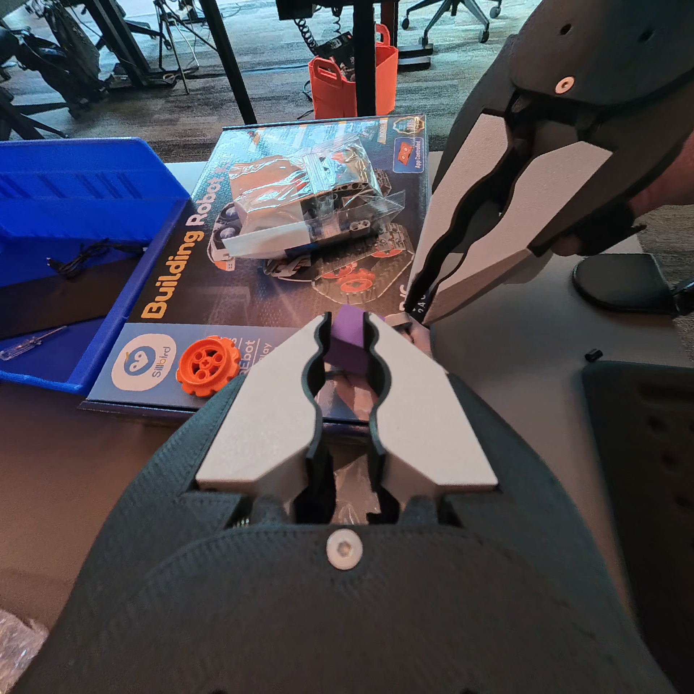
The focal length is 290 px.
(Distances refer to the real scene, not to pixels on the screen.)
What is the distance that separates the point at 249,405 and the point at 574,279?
291mm

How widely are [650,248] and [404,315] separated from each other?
1483mm

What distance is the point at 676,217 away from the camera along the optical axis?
115.8 centimetres

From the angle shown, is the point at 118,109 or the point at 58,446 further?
the point at 118,109

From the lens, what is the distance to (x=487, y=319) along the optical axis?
0.817 ft

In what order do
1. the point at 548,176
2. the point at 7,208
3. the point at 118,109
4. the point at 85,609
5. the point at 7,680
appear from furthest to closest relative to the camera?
the point at 118,109
the point at 7,208
the point at 7,680
the point at 548,176
the point at 85,609

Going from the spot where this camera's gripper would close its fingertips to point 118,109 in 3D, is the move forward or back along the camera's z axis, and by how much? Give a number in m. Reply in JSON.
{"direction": "forward", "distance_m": 1.951}

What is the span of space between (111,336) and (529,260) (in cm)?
27.9

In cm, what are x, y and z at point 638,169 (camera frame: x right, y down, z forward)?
(10.4, -6.3, 10.4)

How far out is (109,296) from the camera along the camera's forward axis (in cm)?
30.2

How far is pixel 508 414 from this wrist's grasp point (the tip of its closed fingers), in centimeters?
14.8

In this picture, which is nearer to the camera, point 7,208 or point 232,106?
point 7,208

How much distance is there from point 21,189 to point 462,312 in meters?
0.468

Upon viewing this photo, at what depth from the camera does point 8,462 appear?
0.238 meters

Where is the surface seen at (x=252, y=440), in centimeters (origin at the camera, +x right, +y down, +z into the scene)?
(-2.4, 2.3, 7.2)

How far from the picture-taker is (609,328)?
0.233 meters

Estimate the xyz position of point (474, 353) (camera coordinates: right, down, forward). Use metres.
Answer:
(0.103, 0.005, 0.237)

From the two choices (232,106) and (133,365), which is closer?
(133,365)

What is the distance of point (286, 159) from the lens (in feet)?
0.757

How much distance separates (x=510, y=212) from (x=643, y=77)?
5.3 cm

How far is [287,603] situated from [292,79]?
2747 mm

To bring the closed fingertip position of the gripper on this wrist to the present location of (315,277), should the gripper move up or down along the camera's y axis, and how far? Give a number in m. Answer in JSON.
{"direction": "up", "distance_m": 0.036}

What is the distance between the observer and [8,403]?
0.864ft

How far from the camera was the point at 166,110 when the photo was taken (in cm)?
201.3

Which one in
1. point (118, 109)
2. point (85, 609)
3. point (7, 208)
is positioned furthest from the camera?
point (118, 109)

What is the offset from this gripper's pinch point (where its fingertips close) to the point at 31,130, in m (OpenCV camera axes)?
(-1.685, -1.144, 1.406)

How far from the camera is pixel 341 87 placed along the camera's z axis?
1.398 meters
